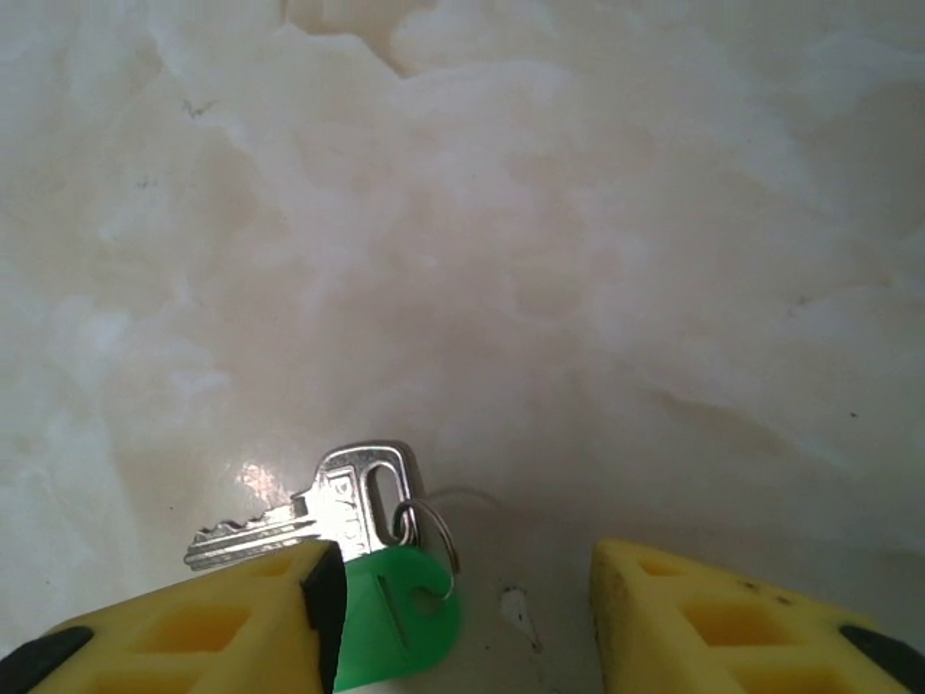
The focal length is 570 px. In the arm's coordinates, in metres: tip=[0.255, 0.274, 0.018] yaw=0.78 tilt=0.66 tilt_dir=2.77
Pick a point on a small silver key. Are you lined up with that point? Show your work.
Small silver key: at (312, 513)
Spot straight below the gripper: (479, 558)
Error right in the picture ≈ -0.033 m
Error up in the picture ≈ 0.006 m
Picture right, in the arm's axes = (cos(yaw), sin(yaw)) = (cos(0.78), sin(0.78)) = (0.711, 0.703)
Picture up, in the arm's axes = (-sin(yaw), cos(yaw)) = (-0.703, 0.711)
Move = error right × picture right + error up × picture up = -0.033 × (0.711, 0.703) + 0.006 × (-0.703, 0.711) = (-0.028, -0.019) m
Target = tip + move = (0.255, 0.274) + (-0.028, -0.019) = (0.227, 0.255) m
Distance to move = √((-0.028)² + (-0.019)²) = 0.034 m
Lined up (within 0.02 m)? 0.034 ≥ 0.02, so no
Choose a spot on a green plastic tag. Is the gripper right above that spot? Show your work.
Green plastic tag: at (398, 615)
Spot straight below the gripper: (479, 558)
Error right in the picture ≈ -0.015 m
Error up in the picture ≈ -0.011 m
Picture right, in the arm's axes = (cos(yaw), sin(yaw)) = (cos(0.78), sin(0.78)) = (0.711, 0.703)
Picture up, in the arm's axes = (-sin(yaw), cos(yaw)) = (-0.703, 0.711)
Move = error right × picture right + error up × picture up = -0.015 × (0.711, 0.703) + (-0.011) × (-0.703, 0.711) = (-0.003, -0.018) m
Target = tip + move = (0.255, 0.274) + (-0.003, -0.018) = (0.252, 0.256) m
Distance to move = √((-0.003)² + (-0.018)²) = 0.018 m
Lined up (within 0.02 m)? 0.018 < 0.02, so yes
